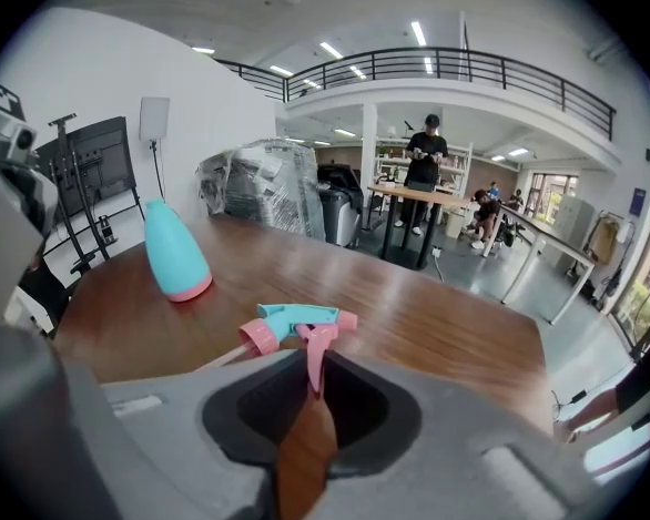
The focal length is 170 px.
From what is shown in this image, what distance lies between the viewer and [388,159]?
2976 mm

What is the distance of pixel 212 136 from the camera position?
146.4 cm

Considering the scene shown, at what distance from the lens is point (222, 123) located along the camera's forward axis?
1.508 meters

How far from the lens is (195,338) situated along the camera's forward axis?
146 mm

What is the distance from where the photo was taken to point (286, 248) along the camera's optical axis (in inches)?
12.88

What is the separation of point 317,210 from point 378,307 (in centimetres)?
108.9

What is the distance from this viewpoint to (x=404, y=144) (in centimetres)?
289.1

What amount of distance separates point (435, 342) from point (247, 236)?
1.369ft

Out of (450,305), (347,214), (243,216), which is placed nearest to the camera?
(450,305)

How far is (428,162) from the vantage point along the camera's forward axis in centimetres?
173.8

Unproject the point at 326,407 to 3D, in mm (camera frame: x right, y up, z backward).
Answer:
(2, -117, -107)

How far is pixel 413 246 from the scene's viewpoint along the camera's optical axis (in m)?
1.997

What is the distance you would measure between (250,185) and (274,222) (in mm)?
237

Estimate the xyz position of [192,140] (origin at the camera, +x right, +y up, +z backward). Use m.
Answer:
(-1.393, 1.304, -1.283)

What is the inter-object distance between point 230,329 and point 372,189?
1.534 m

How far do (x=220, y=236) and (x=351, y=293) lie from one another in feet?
1.241

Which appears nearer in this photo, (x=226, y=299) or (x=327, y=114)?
(x=226, y=299)

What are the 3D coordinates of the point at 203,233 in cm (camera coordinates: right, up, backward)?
(-36.3, 8.3, -43.3)

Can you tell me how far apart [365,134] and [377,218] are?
83.48 inches

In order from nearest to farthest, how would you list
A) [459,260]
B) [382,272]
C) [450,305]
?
[450,305] < [382,272] < [459,260]

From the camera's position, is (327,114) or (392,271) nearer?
(392,271)

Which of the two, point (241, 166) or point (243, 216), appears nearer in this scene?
point (241, 166)

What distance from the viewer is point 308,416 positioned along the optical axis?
99 millimetres
